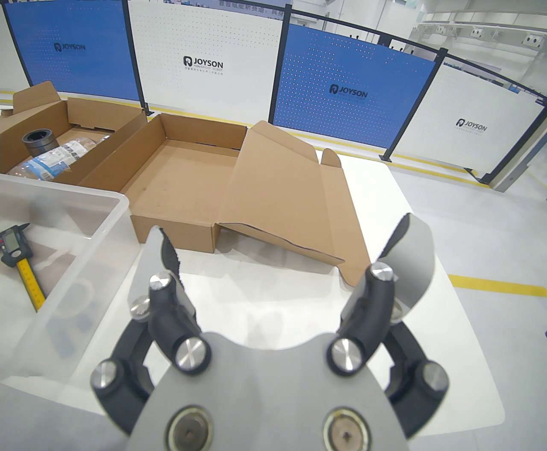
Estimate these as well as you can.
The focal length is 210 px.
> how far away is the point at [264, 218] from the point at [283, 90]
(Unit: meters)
2.294
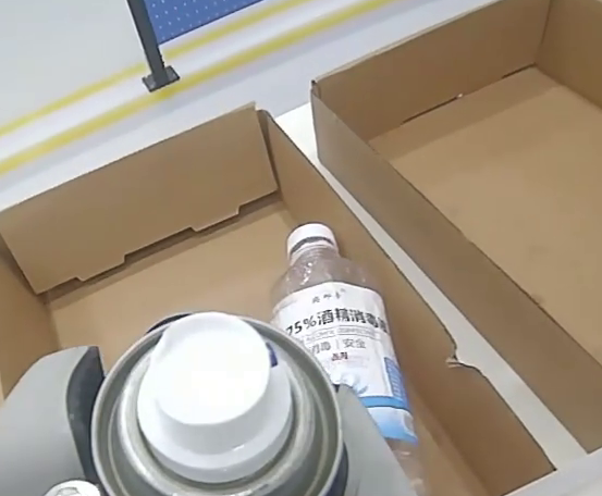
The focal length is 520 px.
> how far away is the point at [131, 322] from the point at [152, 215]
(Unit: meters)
0.082
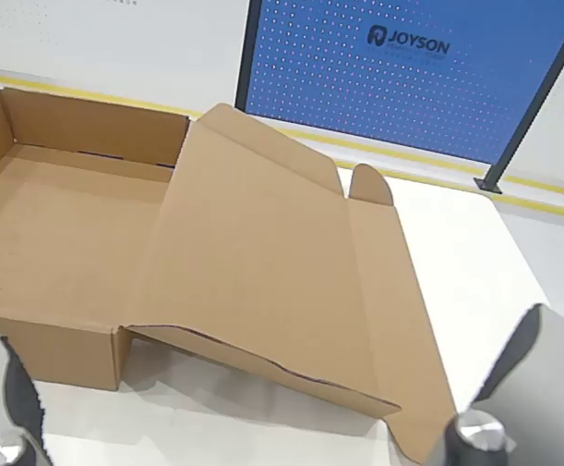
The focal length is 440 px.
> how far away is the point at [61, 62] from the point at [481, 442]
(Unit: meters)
2.832
